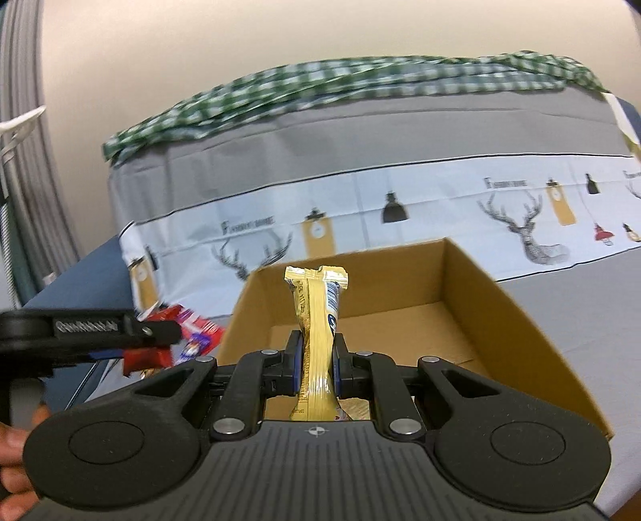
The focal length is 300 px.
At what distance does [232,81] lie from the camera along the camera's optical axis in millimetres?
729

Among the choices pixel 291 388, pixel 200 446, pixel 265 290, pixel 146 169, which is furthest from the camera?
pixel 146 169

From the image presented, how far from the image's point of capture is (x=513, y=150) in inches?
23.37

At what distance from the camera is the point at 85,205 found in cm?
84.9

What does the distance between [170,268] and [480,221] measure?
0.737m

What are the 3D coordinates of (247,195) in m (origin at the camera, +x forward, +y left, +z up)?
(0.650, 0.157, 0.166)

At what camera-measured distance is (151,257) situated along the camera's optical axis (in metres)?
0.661

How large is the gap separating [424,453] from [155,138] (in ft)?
2.536

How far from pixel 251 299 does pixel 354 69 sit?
1.973 ft

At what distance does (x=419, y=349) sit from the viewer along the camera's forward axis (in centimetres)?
36.0

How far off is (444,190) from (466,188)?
5.5 cm

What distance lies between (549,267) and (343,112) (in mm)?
564

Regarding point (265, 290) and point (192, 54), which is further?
point (192, 54)

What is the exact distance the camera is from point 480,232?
23.11 inches

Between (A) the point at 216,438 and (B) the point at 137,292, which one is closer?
(A) the point at 216,438

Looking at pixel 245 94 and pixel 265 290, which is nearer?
pixel 265 290

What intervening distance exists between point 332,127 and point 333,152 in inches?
2.37

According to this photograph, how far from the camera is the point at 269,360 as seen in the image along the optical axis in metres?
0.096

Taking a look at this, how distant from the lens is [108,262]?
0.549 m

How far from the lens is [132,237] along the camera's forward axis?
0.598m

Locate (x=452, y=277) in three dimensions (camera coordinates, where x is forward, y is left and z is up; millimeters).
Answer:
(388, -189, -12)

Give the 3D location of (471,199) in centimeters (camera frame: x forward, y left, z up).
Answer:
(60.2, -35.0, 15.6)

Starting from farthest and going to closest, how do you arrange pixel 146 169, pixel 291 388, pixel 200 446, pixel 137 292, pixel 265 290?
pixel 146 169 > pixel 137 292 > pixel 265 290 > pixel 291 388 > pixel 200 446
